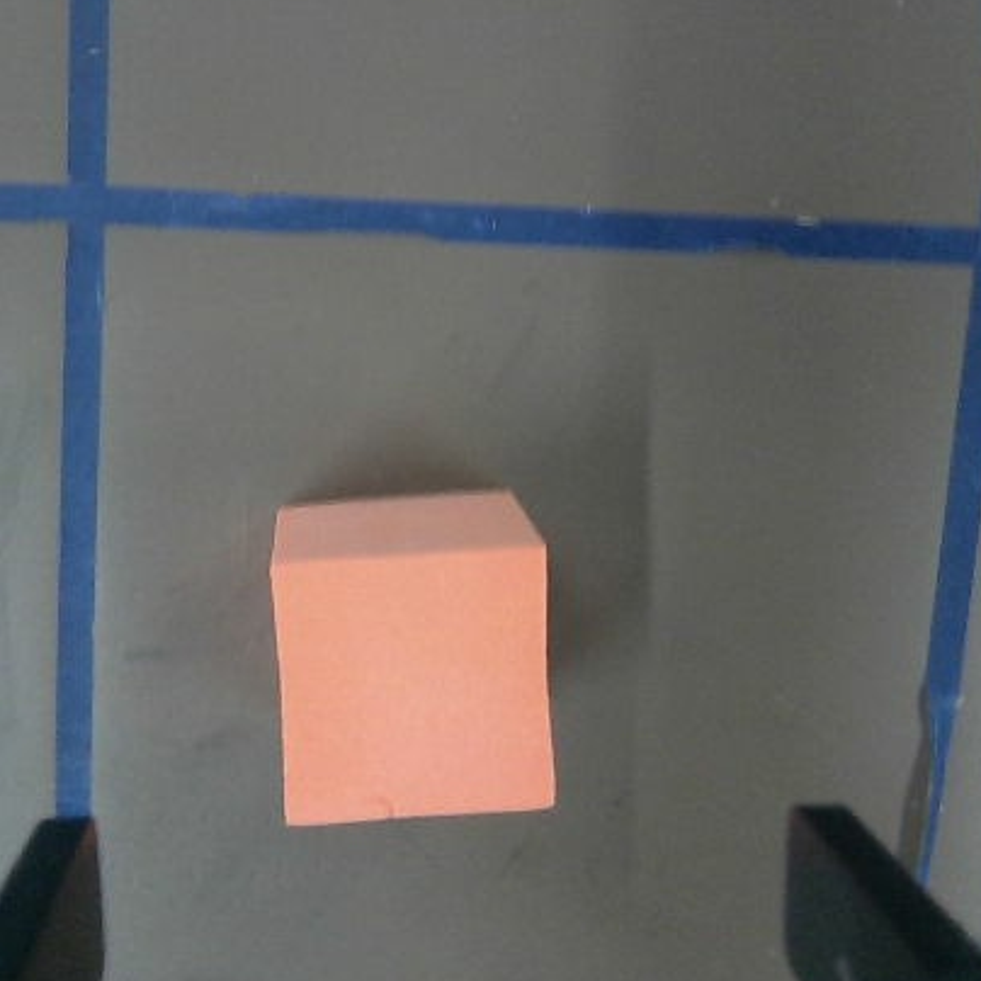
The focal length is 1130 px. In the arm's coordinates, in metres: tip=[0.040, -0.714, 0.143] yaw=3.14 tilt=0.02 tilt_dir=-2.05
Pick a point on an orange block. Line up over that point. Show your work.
Orange block: at (409, 598)
Spot straight below the gripper: (407, 670)
Error right in the image ≈ 0.001 m
Error up in the image ≈ 0.016 m
Image right, in the arm's axes = (cos(yaw), sin(yaw)) = (cos(3.14), sin(3.14)) = (-1.000, 0.002)
Image up, in the arm's axes = (-sin(yaw), cos(yaw)) = (-0.002, -1.000)
Move = error right × image right + error up × image up = 0.001 × (-1.000, 0.002) + 0.016 × (-0.002, -1.000) = (-0.001, -0.016) m
New position = tip + move = (0.040, -0.714) + (-0.001, -0.016) = (0.039, -0.730) m
Distance to move = √((-0.001)² + (-0.016)²) = 0.016 m
Lined up before the move (within 0.02 m)? 0.016 < 0.02, so yes
